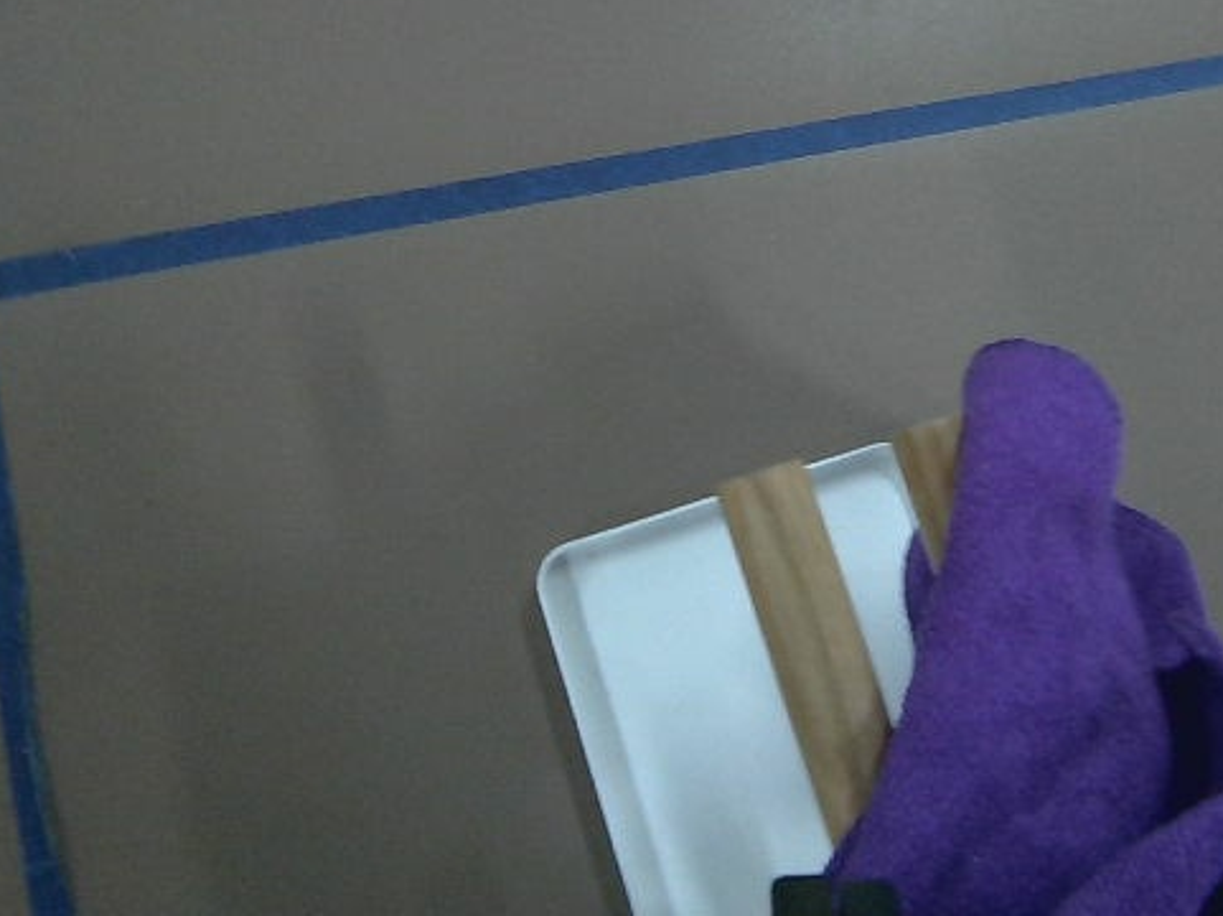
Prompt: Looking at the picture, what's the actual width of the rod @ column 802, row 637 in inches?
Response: 0.7

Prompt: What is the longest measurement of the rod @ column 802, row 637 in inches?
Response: 2.4

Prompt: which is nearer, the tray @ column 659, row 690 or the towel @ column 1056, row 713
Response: towel

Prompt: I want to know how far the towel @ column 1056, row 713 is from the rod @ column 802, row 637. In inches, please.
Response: 1.9

